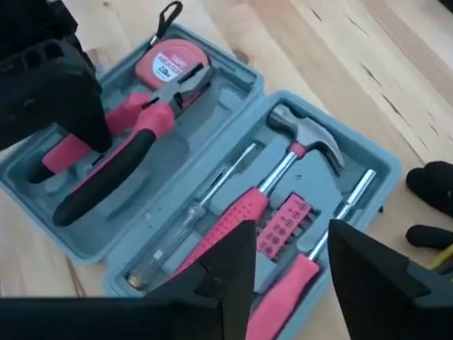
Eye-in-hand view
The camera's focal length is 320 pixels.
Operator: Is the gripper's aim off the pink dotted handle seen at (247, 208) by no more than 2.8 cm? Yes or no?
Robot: no
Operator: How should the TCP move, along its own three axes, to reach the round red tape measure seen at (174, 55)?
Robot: 9 cm to the left, 6 cm up, 21 cm forward
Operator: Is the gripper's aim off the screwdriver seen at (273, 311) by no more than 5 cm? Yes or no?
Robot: no
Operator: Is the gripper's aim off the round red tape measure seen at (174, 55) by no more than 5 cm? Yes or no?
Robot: no
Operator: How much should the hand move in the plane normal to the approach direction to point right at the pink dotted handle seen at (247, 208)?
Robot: 2 cm to the left, 5 cm down
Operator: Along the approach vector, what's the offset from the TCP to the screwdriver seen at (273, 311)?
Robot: 7 cm
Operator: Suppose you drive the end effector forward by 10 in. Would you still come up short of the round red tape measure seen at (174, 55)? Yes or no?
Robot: no
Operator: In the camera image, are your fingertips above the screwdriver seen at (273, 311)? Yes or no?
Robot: yes
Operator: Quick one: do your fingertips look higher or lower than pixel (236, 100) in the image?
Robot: lower
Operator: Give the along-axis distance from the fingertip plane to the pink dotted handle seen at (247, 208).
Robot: 11 cm
